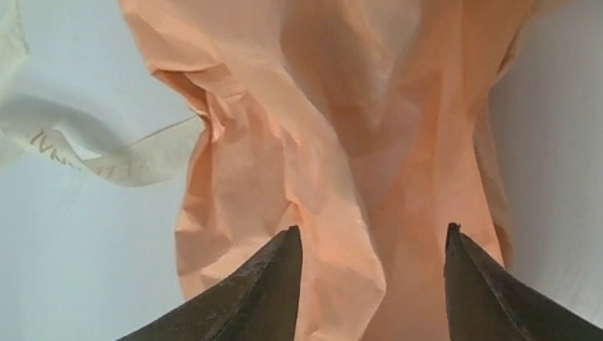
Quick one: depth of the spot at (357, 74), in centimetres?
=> Roughly 15.6 cm.
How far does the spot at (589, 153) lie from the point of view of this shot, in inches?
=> Depth: 7.5 in.
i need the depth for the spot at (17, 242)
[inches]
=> Around 14.9 in.
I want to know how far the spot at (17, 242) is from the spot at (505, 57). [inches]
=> Close to 13.0 in.
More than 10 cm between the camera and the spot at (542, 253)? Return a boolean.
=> True
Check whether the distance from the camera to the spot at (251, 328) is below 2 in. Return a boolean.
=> False
